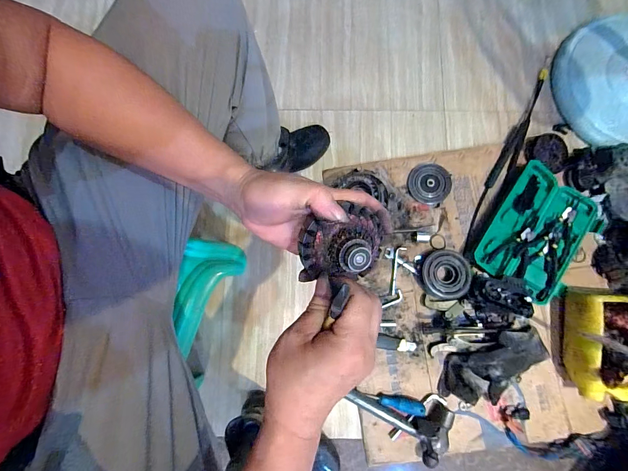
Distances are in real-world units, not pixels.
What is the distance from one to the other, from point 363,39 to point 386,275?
2.152ft

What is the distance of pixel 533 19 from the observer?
86.5cm

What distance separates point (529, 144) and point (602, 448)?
71.6 centimetres

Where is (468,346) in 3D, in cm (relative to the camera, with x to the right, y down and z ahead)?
(34.7, 25.0, 69.4)

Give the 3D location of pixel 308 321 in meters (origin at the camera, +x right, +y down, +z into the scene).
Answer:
(-0.005, 0.069, 0.247)

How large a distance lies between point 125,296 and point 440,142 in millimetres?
786

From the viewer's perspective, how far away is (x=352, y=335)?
225 mm

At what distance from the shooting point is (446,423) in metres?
0.656

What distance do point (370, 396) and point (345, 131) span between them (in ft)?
2.152

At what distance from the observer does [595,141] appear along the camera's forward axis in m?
0.801

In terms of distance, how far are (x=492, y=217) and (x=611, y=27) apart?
635 mm

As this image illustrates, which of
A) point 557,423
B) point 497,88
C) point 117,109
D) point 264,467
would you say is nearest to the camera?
point 264,467

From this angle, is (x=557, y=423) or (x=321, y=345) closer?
(x=321, y=345)

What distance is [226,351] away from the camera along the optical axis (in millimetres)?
737

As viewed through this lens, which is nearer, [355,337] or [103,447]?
[355,337]

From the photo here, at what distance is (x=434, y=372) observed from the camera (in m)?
0.707

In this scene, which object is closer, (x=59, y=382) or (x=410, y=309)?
(x=59, y=382)

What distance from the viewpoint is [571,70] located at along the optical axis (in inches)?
32.87

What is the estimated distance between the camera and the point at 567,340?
0.671 metres

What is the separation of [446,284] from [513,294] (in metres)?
0.136

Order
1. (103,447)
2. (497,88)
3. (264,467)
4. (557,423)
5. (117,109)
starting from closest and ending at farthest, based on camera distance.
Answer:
(264,467) < (117,109) < (103,447) < (557,423) < (497,88)

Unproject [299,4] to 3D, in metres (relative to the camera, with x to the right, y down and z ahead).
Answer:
(-0.043, -0.668, 0.891)

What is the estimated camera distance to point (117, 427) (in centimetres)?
32.1
